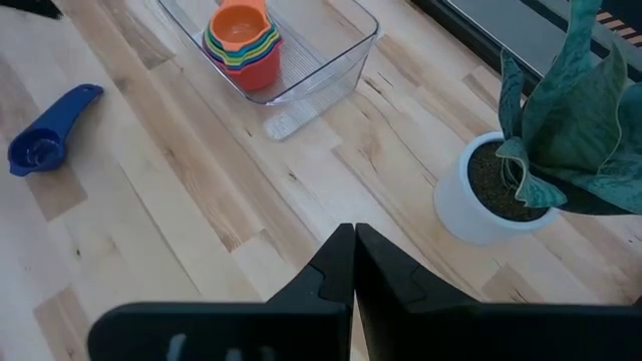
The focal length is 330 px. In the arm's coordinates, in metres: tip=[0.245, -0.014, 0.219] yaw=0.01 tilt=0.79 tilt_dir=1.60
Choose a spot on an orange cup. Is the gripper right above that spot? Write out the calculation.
Orange cup: at (239, 25)
Going straight down, the gripper lands at: (340, 299)
Gap right in the picture ≈ -0.111 m
Gap up in the picture ≈ 0.278 m
Picture right, in the arm's axes = (cos(yaw), sin(yaw)) = (cos(0.01), sin(0.01)) = (1.000, 0.010)
Picture up, in the arm's axes = (-sin(yaw), cos(yaw)) = (-0.010, 1.000)
Move = gap right · picture right + gap up · picture up = -0.111 · (1.000, 0.010) + 0.278 · (-0.010, 1.000) = (-0.114, 0.277) m
Target = tip + move = (0.245, -0.014) + (-0.114, 0.277) = (0.131, 0.263) m
Distance to move = √((-0.114)² + 0.277²) = 0.300 m
Lined up (within 0.02 m)? 0.300 ≥ 0.02, so no
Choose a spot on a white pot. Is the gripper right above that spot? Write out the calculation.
White pot: at (479, 206)
Going straight down, the gripper lands at: (340, 299)
Gap right in the picture ≈ 0.121 m
Gap up in the picture ≈ 0.071 m
Picture right, in the arm's axes = (cos(yaw), sin(yaw)) = (cos(0.01), sin(0.01)) = (1.000, 0.010)
Picture up, in the arm's axes = (-sin(yaw), cos(yaw)) = (-0.010, 1.000)
Move = gap right · picture right + gap up · picture up = 0.121 · (1.000, 0.010) + 0.071 · (-0.010, 1.000) = (0.120, 0.072) m
Target = tip + move = (0.245, -0.014) + (0.120, 0.072) = (0.365, 0.058) m
Distance to move = √(0.120² + 0.072²) = 0.140 m
Lined up (within 0.02 m)? 0.140 ≥ 0.02, so no
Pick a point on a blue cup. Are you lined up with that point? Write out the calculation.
Blue cup: at (45, 133)
Going straight down, the gripper lands at: (340, 299)
Gap right in the picture ≈ -0.330 m
Gap up in the picture ≈ 0.169 m
Picture right, in the arm's axes = (cos(yaw), sin(yaw)) = (cos(0.01), sin(0.01)) = (1.000, 0.010)
Picture up, in the arm's axes = (-sin(yaw), cos(yaw)) = (-0.010, 1.000)
Move = gap right · picture right + gap up · picture up = -0.330 · (1.000, 0.010) + 0.169 · (-0.010, 1.000) = (-0.332, 0.166) m
Target = tip + move = (0.245, -0.014) + (-0.332, 0.166) = (-0.087, 0.152) m
Distance to move = √((-0.332)² + 0.166²) = 0.371 m
Lined up (within 0.02 m)? 0.371 ≥ 0.02, so no
